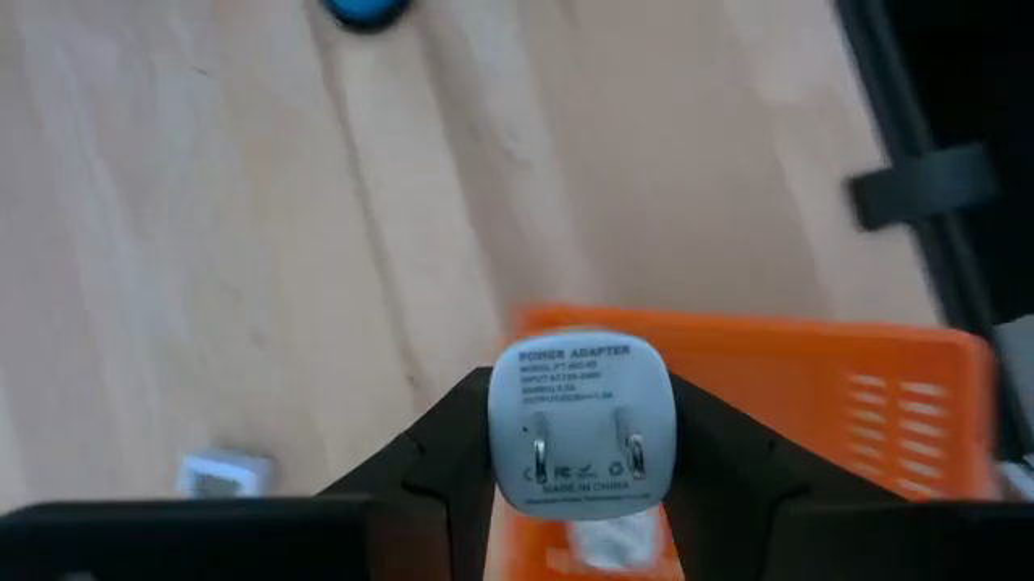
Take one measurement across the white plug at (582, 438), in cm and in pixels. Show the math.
Real size ≈ 3.1 cm
Edge pixels: (582, 331), (582, 518)
Size in the image = 518 - 331 = 187 px
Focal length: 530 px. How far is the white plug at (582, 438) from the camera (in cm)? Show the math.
Distance = focal length * real size / size in the image = 530 * 3.1 / 187 = 8.8 cm
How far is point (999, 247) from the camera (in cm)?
21.8
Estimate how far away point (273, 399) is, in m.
0.231
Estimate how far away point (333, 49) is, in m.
0.240
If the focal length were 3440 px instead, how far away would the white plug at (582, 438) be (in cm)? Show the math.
Distance = focal length * real size / size in the image = 3440 * 3.1 / 187 = 57.0 cm
